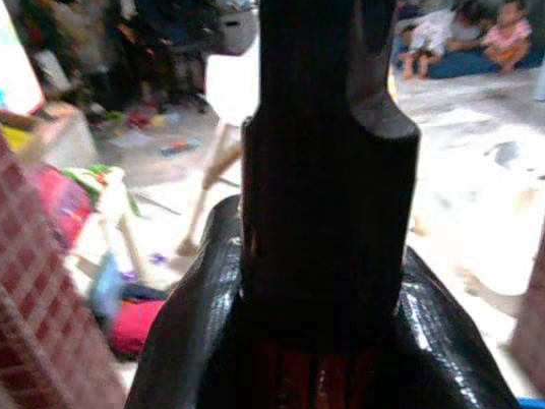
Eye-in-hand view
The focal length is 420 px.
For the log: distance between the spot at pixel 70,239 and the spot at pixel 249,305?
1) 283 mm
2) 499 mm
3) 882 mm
3
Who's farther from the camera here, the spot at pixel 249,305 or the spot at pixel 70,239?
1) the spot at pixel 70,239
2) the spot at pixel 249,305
1
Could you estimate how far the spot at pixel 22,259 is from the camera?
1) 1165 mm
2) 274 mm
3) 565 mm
3
